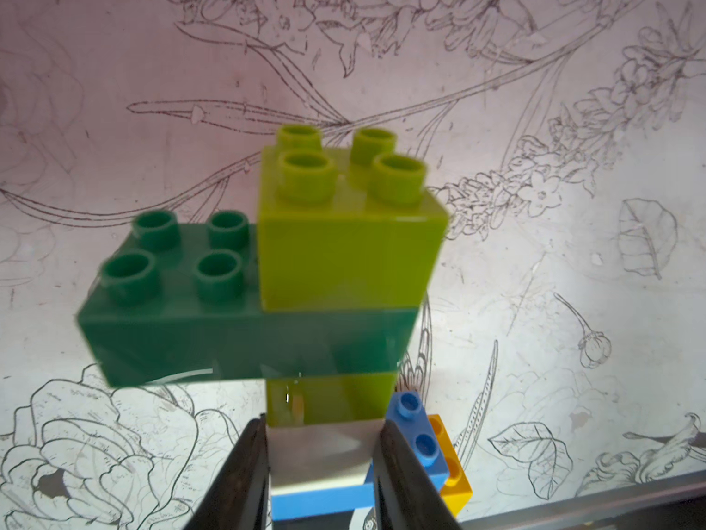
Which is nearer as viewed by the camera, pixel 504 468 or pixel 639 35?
pixel 639 35

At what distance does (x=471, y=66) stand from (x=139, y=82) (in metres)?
0.128

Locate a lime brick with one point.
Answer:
[350, 248]

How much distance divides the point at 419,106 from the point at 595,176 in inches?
3.67

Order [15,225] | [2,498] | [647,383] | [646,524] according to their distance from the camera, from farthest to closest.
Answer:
[646,524] > [647,383] > [2,498] > [15,225]

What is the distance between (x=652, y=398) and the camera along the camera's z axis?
0.674 feet

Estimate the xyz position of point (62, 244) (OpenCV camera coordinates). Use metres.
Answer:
(-0.113, -0.008, 0.110)

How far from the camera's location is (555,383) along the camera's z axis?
18.5 centimetres

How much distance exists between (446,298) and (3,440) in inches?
8.20

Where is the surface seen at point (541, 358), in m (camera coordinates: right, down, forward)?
(0.100, 0.047, 0.178)

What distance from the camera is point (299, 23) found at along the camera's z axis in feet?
0.369

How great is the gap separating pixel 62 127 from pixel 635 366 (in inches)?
11.75

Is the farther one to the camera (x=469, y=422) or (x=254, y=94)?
(x=469, y=422)

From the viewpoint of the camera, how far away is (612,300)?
179mm

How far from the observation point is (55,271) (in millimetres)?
112

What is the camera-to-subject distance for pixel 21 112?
3.84 inches

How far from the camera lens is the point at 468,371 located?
170 millimetres

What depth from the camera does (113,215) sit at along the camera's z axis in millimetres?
112
